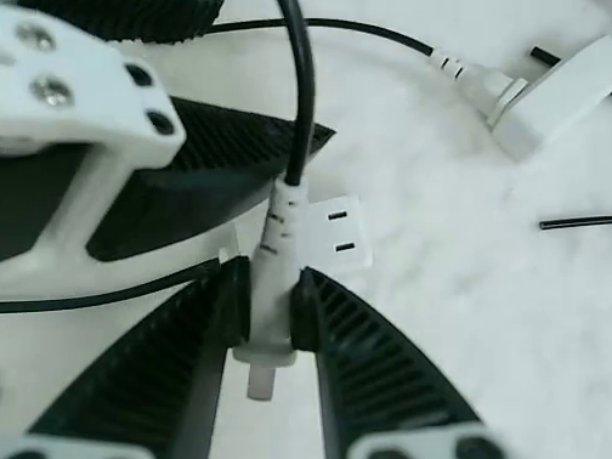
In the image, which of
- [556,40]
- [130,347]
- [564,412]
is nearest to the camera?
[130,347]

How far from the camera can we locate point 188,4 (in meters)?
0.114

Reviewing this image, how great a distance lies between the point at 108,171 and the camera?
92mm

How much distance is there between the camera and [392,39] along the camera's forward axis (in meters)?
0.242

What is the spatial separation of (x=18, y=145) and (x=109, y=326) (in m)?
0.153

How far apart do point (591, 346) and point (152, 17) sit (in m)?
0.189

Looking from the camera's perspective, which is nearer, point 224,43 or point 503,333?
point 503,333

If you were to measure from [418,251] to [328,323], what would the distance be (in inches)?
4.54

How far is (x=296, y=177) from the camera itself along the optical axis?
11.7 centimetres

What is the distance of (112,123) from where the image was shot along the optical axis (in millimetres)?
84

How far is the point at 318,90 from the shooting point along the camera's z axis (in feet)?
0.795

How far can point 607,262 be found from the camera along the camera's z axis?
0.714ft

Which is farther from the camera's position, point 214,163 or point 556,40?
point 556,40

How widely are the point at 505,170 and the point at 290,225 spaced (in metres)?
0.139

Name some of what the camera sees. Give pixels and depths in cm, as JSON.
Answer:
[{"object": "white outlet socket", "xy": [333, 231], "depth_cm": 22.1}, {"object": "white two-prong plug", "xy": [262, 346], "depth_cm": 13.2}]

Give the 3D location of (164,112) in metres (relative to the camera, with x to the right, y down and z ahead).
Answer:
(-0.025, -0.020, 0.094)

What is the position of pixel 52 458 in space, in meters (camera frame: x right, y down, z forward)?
(-0.033, 0.030, 0.073)

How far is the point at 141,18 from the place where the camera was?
11.1 cm
